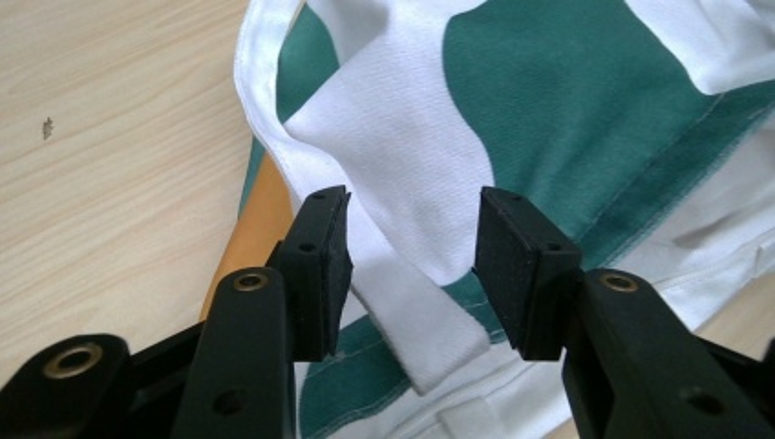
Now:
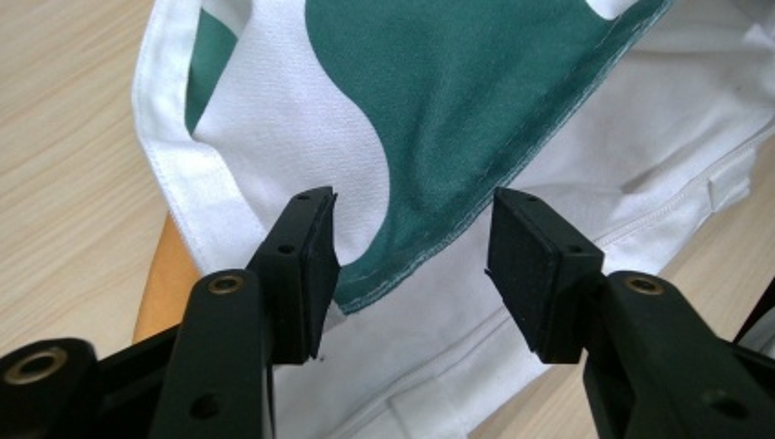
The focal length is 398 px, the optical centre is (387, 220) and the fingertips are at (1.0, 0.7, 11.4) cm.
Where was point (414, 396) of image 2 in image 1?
[462, 413]
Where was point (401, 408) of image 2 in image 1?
[450, 424]
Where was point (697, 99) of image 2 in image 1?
[752, 171]
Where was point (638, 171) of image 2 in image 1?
[690, 227]
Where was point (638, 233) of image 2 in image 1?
[688, 286]
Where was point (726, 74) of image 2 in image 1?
out of view
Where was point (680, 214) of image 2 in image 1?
[729, 274]
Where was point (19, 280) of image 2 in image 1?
[73, 244]
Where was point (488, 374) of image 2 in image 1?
[534, 401]
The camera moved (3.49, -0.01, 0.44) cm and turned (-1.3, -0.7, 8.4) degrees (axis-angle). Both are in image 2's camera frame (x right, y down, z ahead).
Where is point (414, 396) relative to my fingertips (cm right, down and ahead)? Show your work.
Same point in image 1: (462, 413)
Lens distortion: small
Without the rotation = (462, 413) rotated by (1.3, 0.7, -8.4) degrees = (493, 389)
Disparity in x = 493 − 414 = 79 px
Pixels from centre = 493 − 387 = 106 px
Depth = (focal length × move right − pixels from centre × move ahead) ÷ disparity = (398 × 3.49 − 106 × 0.44) ÷ 79 = (1389.02 − 46.64) ÷ 79 = 1342.38 ÷ 79 = 17.0 cm
Right of the camera = (x − centre x) × depth ÷ focal length = (414 − 387) × 17.0 ÷ 398 = 1.2 cm
Down from the camera = (y − centre y) × depth ÷ focal length = (396 − 220) × 17.0 ÷ 398 = 7.5 cm
From the fingertips = (right, down, depth) − fingertips = (1.2, 7.5, 17.0) − (1.0, 0.7, 11.4) = (0.2, 6.8, 5.6) cm
Would the fingertips close on that exact spot? no
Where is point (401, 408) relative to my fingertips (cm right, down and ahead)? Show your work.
Same point in image 1: (450, 424)
Lens distortion: small
Without the rotation = (450, 424) rotated by (1.3, 0.7, -8.4) degrees = (483, 402)
Disparity in x = 483 − 401 = 82 px
Pixels from centre = 483 − 387 = 96 px
Depth = (focal length × move right − pixels from centre × move ahead) ÷ disparity = (398 × 3.49 − 96 × 0.44) ÷ 82 = (1389.02 − 42.24) ÷ 82 = 1346.78 ÷ 82 = 16.4 cm
Right of the camera = (x − centre x) × depth ÷ focal length = (401 − 387) × 16.4 ÷ 398 = 0.6 cm
Down from the camera = (y − centre y) × depth ÷ focal length = (408 − 220) × 16.4 ÷ 398 = 7.7 cm
From the fingertips = (right, down, depth) − fingertips = (0.6, 7.7, 16.4) − (1.0, 0.7, 11.4) = (-0.4, 7.0, 5.0) cm
Would the fingertips close on that exact spot? no
